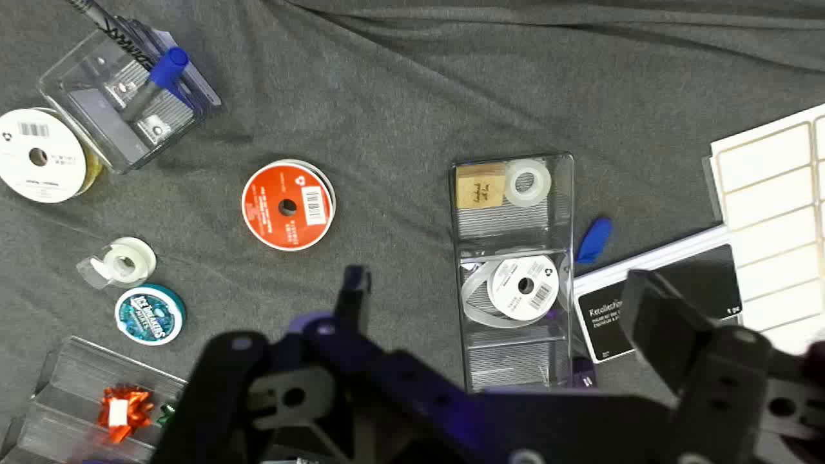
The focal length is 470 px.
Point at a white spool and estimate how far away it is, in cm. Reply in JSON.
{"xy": [525, 198], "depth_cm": 53.7}
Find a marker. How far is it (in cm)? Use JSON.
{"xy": [118, 33], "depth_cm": 38.2}
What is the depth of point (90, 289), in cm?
57.2
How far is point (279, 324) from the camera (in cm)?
59.4
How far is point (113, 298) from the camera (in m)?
0.576
